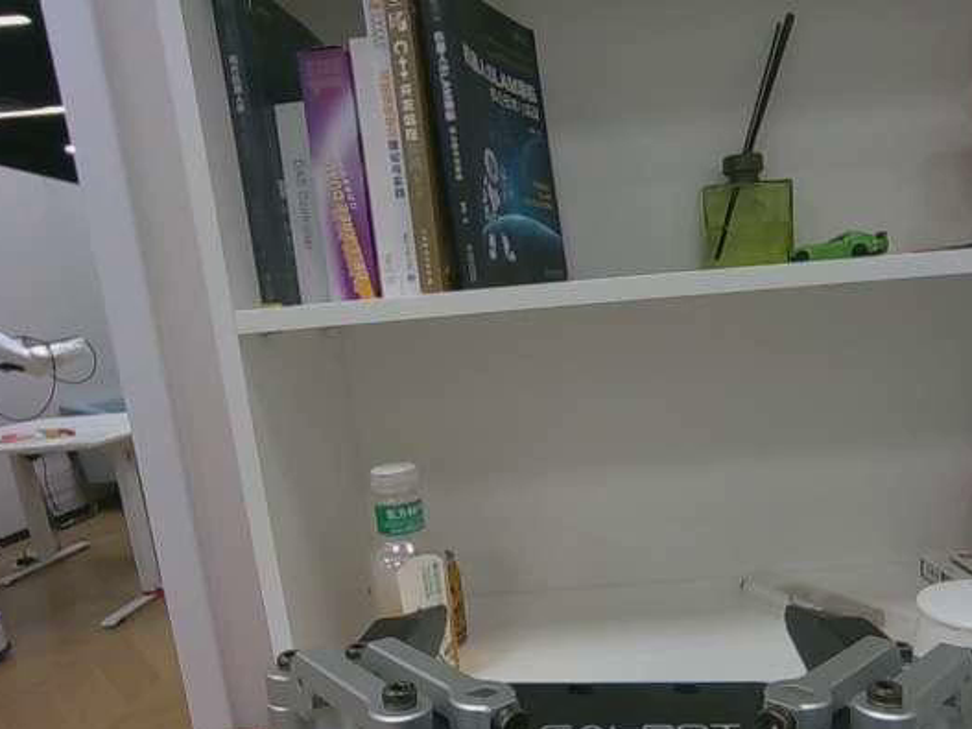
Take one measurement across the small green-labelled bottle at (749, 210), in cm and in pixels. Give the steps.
True span ≈ 8.9 cm
Edge pixels: (703, 210), (792, 210)
Span in pixels = 792 - 703 = 89 px
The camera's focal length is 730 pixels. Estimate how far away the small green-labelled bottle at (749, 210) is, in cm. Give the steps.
Depth = focal length * true span / span in pixels = 730 * 8.9 / 89 = 73.0 cm
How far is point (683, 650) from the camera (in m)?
0.690
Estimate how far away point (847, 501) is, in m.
0.835
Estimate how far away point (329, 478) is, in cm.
73.6
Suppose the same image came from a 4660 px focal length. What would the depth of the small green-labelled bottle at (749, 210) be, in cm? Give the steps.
Depth = focal length * true span / span in pixels = 4660 * 8.9 / 89 = 466.0 cm
